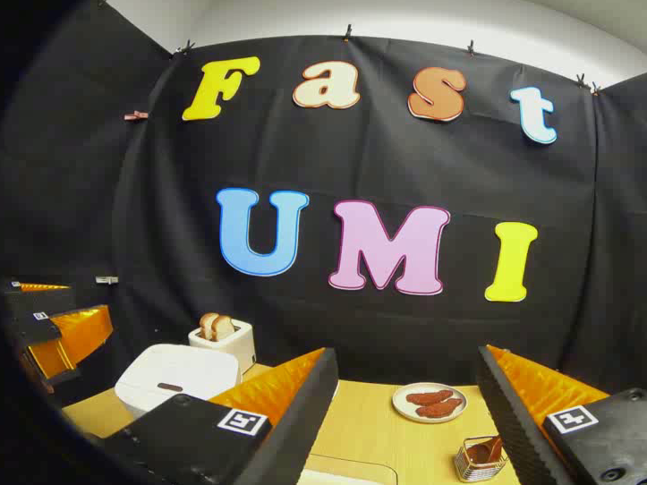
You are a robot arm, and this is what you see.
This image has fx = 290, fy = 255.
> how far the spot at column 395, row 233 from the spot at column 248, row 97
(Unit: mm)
It's about 772 millimeters.
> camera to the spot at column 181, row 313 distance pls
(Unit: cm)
About 94.1 centimeters from the camera.
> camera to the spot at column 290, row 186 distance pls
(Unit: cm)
Depth: 92.3 centimeters.
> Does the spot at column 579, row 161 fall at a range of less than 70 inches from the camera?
Yes
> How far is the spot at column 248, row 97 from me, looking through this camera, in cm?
Roughly 91.1 centimeters.
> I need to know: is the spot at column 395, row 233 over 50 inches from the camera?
No
